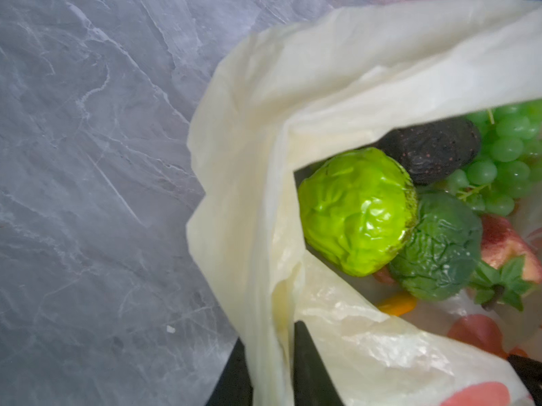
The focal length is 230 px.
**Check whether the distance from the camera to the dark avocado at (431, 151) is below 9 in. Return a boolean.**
true

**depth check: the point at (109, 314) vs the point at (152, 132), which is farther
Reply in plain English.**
Checking the point at (109, 314) against the point at (152, 132), the farther from the camera turns out to be the point at (152, 132).

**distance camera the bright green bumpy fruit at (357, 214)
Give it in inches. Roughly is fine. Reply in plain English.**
The bright green bumpy fruit at (357, 214) appears at a camera distance of 5 in.

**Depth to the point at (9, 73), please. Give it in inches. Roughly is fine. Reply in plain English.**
The estimated depth of the point at (9, 73) from the camera is 7 in.

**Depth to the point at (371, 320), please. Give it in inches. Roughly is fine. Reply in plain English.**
The z-distance from the camera to the point at (371, 320) is 4 in.

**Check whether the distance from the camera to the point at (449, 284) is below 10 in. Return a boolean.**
true

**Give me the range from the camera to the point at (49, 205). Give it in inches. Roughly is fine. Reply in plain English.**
Relative to the camera, the point at (49, 205) sits at a depth of 6 in.

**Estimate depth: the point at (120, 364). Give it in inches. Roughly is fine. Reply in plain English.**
From the lens, the point at (120, 364) is about 5 in away.

